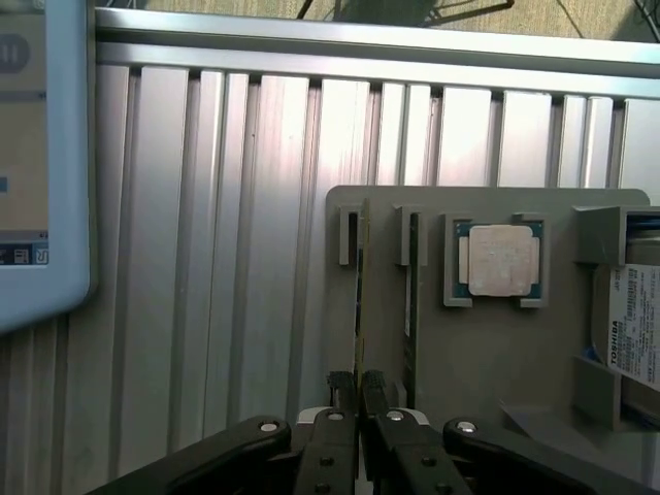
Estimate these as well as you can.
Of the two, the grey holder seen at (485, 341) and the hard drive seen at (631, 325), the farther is the grey holder.
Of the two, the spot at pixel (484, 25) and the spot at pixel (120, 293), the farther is the spot at pixel (484, 25).
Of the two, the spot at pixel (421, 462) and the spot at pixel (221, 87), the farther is the spot at pixel (221, 87).
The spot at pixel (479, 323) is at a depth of two hundred fifty-nine millimetres.
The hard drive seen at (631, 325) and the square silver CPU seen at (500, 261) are seventy-four millimetres apart.
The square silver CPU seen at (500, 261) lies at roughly two hundred forty-six millimetres from the camera.
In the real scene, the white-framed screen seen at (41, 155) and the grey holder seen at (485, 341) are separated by two hundred ninety-five millimetres, point to point.
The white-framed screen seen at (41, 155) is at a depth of two hundred thirty-eight millimetres.
